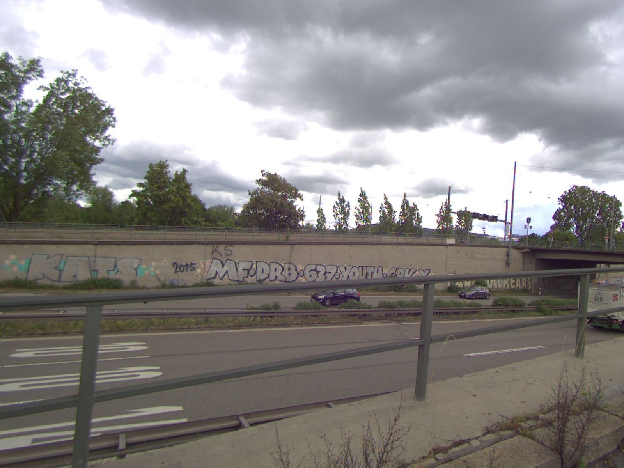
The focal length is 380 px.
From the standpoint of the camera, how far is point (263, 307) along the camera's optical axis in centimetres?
2030

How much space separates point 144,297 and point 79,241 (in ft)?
24.7

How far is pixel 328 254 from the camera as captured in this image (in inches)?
1551

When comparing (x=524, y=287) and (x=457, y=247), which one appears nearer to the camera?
(x=457, y=247)

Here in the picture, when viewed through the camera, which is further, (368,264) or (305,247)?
(368,264)

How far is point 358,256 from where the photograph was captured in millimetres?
41347

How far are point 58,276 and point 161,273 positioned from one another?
6.84 metres

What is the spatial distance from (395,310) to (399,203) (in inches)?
1804

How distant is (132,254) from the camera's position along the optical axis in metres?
30.6

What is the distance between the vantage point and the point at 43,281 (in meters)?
27.7

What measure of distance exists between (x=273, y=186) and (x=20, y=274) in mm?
25760

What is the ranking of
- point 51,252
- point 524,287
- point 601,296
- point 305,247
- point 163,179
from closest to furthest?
point 601,296 → point 51,252 → point 305,247 → point 163,179 → point 524,287

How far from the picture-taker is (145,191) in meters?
39.8

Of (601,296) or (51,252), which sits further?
(51,252)

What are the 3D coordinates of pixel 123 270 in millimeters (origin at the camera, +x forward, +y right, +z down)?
(30313, -14563, 2748)

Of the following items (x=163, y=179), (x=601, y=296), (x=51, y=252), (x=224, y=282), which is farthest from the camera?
(x=163, y=179)

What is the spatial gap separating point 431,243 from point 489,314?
1956 centimetres

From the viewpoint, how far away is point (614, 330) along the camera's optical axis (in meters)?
24.6

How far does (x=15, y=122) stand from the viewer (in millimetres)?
38606

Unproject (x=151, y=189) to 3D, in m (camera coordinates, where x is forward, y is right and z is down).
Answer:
(39.87, -16.29, -4.35)

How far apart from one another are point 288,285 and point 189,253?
9.41 metres

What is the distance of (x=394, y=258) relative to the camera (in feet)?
144

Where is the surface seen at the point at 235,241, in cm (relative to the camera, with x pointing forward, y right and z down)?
(3457, -680, 60)
